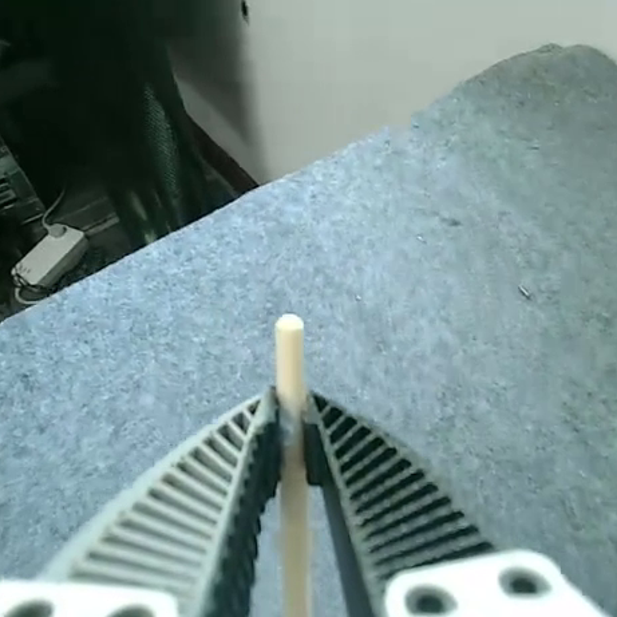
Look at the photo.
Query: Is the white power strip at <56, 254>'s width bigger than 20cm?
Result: no
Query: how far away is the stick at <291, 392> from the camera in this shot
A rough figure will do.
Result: about 13cm
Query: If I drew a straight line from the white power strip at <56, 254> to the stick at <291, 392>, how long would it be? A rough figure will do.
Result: about 136cm
